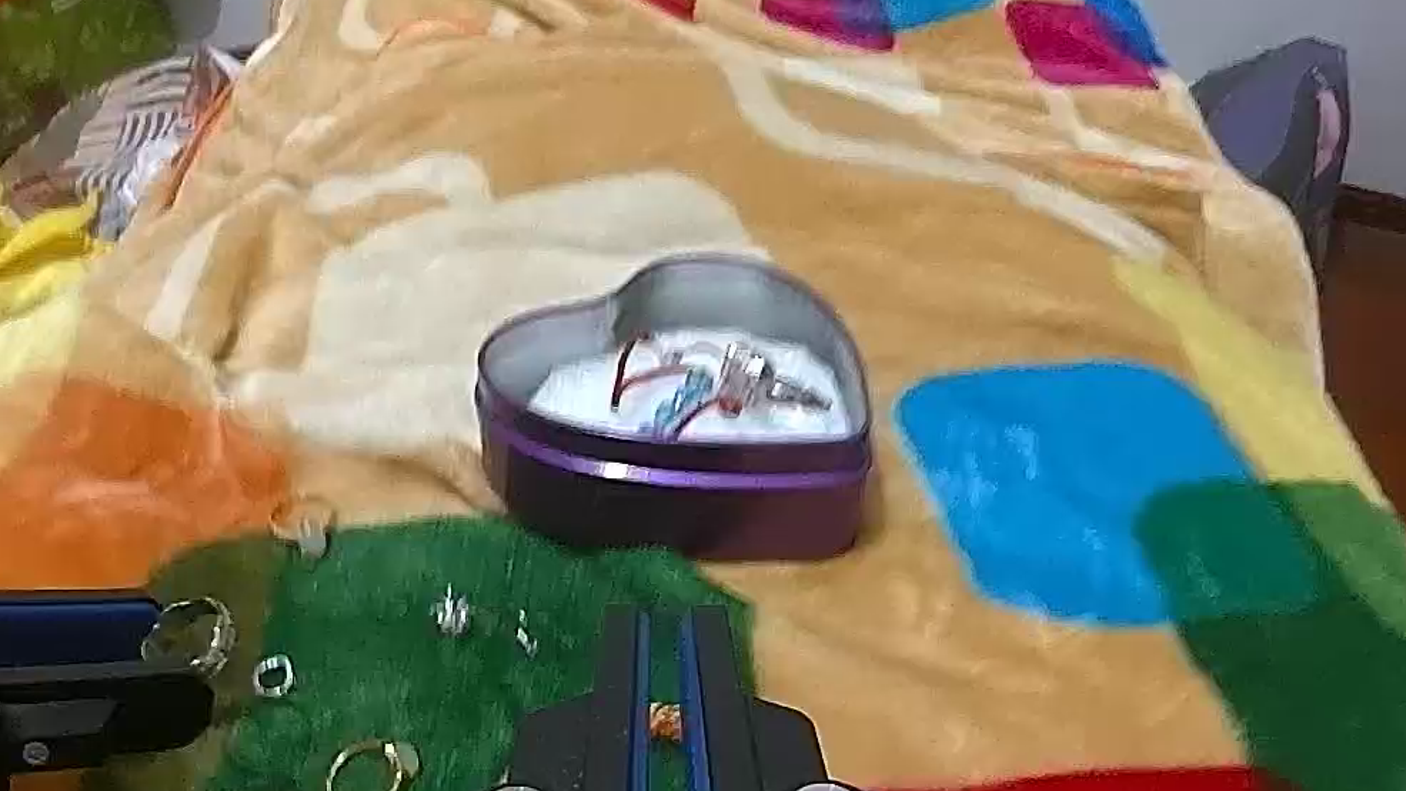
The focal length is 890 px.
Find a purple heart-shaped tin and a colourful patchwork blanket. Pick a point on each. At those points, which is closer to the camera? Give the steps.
Purple heart-shaped tin: pixel (675, 460), depth ≈ 19.7 cm
Colourful patchwork blanket: pixel (1047, 460), depth ≈ 22.7 cm
Comparison: 19.7 < 22.7
Closer to the camera: purple heart-shaped tin
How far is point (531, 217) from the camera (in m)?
0.35
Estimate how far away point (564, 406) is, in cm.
22.9
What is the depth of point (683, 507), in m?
0.20
